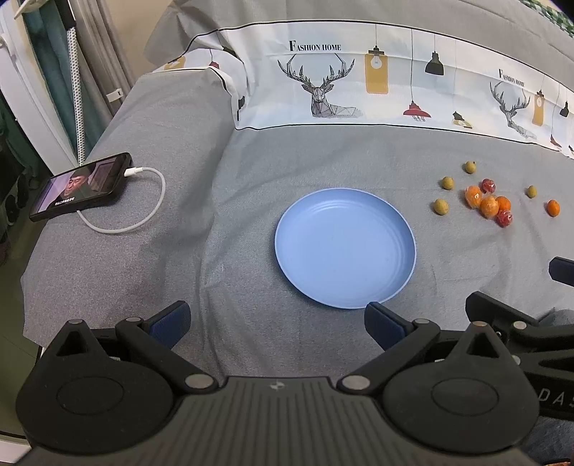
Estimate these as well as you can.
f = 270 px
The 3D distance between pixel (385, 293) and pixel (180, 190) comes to 29.1 centimeters.
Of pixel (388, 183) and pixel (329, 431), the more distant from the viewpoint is pixel (388, 183).
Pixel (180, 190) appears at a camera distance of 30.9 centimeters.
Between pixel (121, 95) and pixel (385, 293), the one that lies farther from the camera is pixel (121, 95).
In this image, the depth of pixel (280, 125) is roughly 58.0 centimeters.
